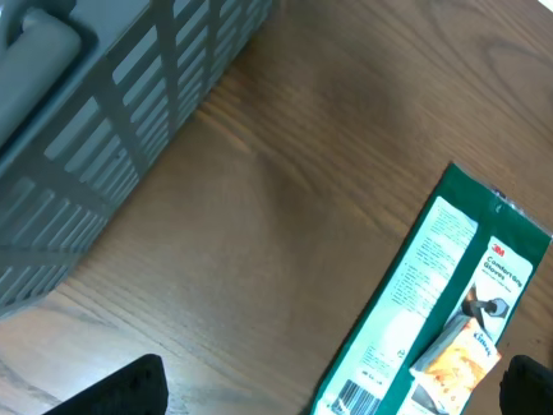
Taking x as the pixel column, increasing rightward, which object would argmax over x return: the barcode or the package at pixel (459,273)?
the package
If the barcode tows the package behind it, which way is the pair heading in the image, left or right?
left
